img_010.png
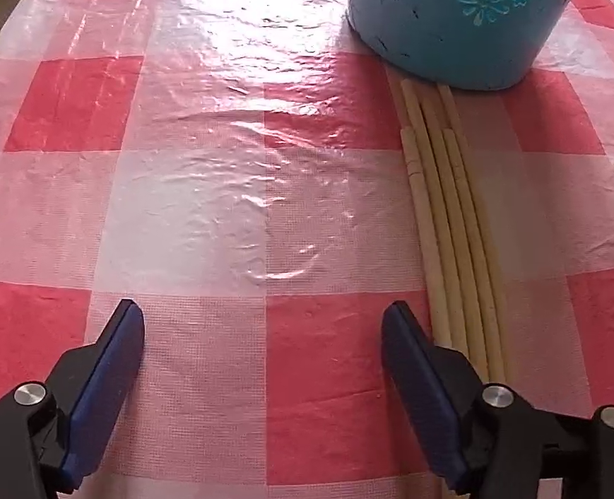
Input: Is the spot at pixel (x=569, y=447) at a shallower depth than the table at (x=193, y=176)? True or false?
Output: True
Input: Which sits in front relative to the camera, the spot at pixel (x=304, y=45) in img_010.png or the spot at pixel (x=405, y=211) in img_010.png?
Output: spot at pixel (x=405, y=211) in img_010.png
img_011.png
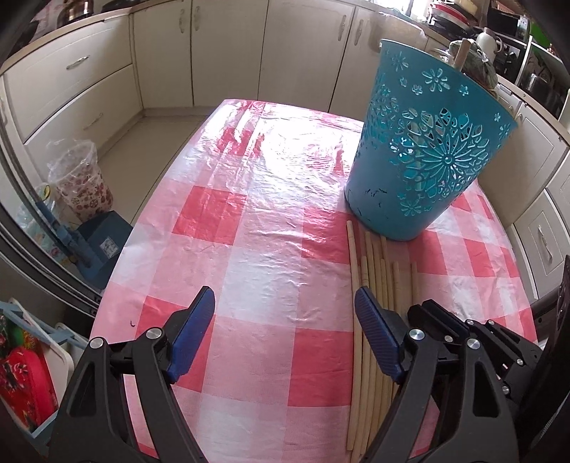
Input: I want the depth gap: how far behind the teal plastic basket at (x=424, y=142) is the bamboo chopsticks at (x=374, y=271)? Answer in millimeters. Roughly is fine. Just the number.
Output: 61
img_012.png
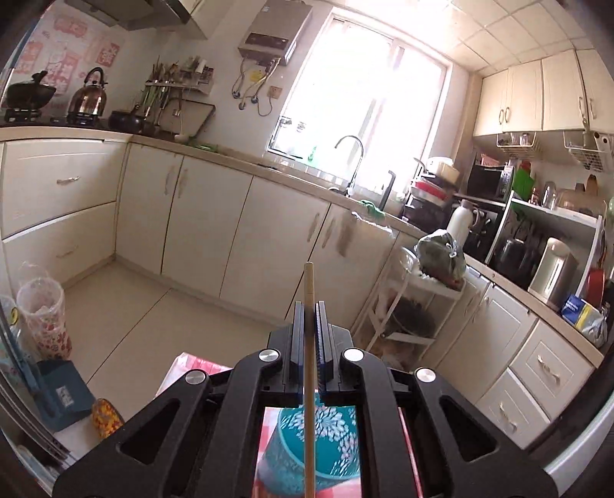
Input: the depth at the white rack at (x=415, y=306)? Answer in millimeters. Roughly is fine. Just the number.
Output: 1100
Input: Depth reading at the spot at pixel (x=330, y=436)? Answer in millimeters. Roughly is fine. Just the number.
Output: 229
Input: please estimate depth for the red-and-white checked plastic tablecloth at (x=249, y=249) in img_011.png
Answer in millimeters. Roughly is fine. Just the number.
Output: 172
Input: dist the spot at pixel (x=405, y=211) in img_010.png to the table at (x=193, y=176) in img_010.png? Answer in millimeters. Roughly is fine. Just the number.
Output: 76
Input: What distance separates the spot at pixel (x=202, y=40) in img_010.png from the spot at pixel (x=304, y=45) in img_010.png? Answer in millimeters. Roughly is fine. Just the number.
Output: 48
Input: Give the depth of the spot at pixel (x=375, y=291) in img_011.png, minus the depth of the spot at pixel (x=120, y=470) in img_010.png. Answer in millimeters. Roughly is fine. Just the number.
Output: 61
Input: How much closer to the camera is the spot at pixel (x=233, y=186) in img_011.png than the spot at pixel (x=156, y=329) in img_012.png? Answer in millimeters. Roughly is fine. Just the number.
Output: 672
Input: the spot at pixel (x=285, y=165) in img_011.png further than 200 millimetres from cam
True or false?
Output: True
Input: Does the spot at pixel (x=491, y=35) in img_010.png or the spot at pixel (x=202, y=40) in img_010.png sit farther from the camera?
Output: spot at pixel (x=202, y=40) in img_010.png
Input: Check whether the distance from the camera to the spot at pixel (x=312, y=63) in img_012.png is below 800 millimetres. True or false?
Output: False
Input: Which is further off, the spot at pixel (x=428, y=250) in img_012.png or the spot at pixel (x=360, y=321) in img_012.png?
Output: spot at pixel (x=360, y=321) in img_012.png
